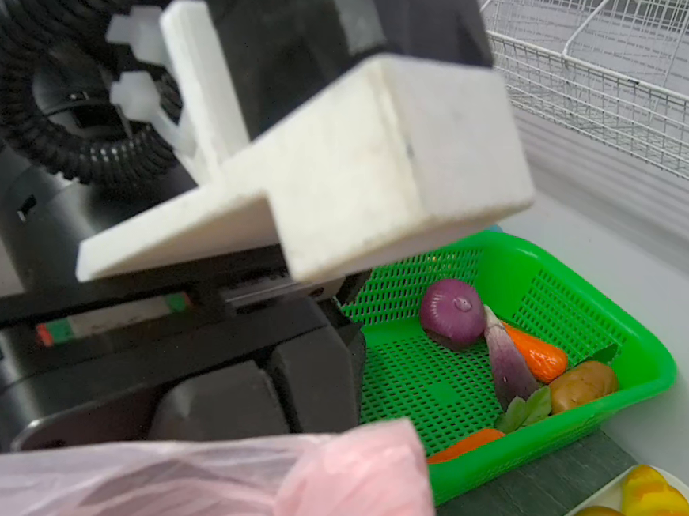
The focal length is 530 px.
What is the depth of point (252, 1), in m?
0.069
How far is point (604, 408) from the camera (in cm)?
42.4
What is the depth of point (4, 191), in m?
0.144
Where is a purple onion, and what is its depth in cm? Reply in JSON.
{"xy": [449, 303], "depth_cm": 56.7}
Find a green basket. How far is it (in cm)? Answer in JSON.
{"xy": [428, 382], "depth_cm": 54.2}
